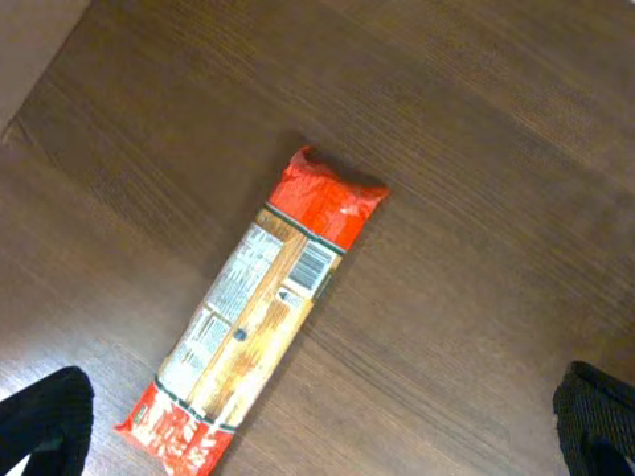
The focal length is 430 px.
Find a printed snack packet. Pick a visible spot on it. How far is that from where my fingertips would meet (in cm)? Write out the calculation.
Where the fingertips would meet: at (336, 390), depth ~ 9.5 cm
Printed snack packet: at (267, 286), depth ~ 36.1 cm
Forward = object depth - fingertip depth = 36.1 - 9.5 = 26.6 cm
Right of the fingertips ~ -6.1 cm
Down from the fingertips ~ 0.6 cm
Straight-line distance = sqrt(forward**2 + right**2 + down**2) = sqrt(26.6**2 + (-6.1)**2 + 0.6**2) = 27.3 cm
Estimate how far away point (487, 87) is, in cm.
39.1
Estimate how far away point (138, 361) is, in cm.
39.8
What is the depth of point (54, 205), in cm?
41.5
